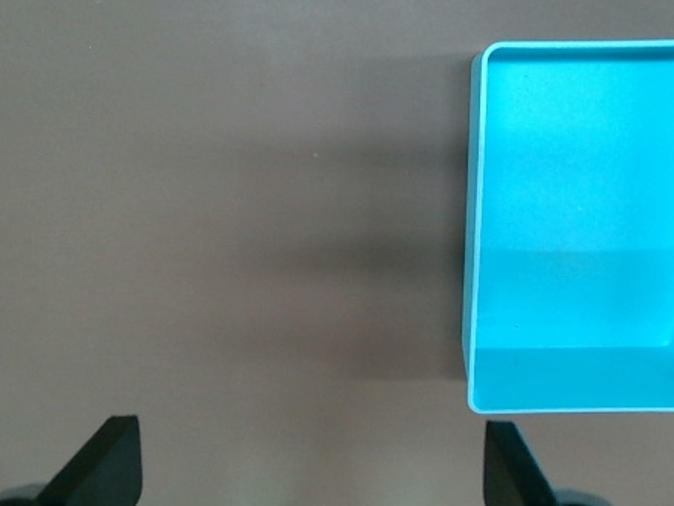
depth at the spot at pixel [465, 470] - 67.5 cm
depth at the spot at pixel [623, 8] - 49.5 cm
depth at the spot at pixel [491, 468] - 14.3 cm
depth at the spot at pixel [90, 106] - 55.3 cm
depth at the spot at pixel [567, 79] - 51.9 cm
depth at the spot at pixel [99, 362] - 65.0 cm
